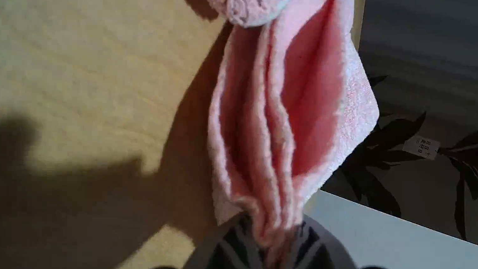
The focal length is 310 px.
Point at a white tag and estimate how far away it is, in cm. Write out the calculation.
Position in the image: (422, 146)
Opposite edges: (406, 141), (437, 152)
Size in pixels = sqrt((437 - 406)^2 + (152 - 141)^2) = 33 px
Actual size: about 12.1 cm
Distance = focal length * actual size / size in pixels = 310 * 12.1 / 33 = 113.7 cm
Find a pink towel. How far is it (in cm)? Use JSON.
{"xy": [301, 110], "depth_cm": 13.3}
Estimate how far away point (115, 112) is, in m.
0.077
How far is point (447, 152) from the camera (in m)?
1.119
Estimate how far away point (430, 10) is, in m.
0.925
